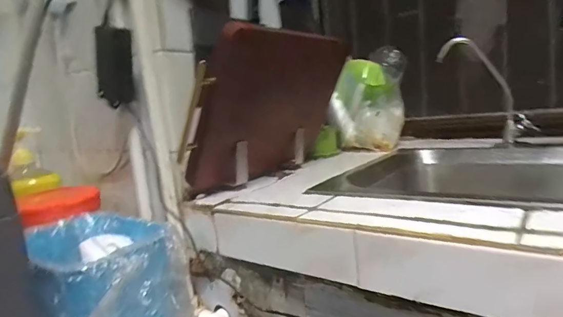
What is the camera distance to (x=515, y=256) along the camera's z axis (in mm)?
312

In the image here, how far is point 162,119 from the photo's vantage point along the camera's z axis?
1.837 feet

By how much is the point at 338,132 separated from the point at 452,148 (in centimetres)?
24.8

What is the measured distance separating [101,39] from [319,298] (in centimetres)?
46.5

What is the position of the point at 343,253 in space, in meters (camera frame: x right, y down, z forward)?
(0.067, 0.104, 0.415)

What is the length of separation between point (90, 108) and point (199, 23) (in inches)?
11.06

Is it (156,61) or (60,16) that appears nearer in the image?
(156,61)

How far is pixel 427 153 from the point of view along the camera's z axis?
0.748 metres

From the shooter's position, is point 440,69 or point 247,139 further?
point 440,69

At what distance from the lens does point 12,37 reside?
2.535ft

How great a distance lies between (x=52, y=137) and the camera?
0.803m

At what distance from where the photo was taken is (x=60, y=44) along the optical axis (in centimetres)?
66.5

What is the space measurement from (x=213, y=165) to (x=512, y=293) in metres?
0.400

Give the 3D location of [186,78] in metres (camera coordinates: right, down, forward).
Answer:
(-0.145, -0.122, 0.579)

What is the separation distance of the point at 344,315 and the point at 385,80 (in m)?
0.538

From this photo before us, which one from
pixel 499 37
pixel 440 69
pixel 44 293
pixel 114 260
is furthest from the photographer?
pixel 440 69

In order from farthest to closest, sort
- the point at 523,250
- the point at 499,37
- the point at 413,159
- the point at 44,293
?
the point at 499,37 > the point at 413,159 > the point at 44,293 > the point at 523,250

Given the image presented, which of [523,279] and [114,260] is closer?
[523,279]

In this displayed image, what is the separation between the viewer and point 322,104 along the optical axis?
2.407 ft

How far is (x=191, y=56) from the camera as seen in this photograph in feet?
1.895

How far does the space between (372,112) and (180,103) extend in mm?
433

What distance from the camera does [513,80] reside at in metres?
0.862

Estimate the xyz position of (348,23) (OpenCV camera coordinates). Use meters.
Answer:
(0.203, -0.409, 1.153)
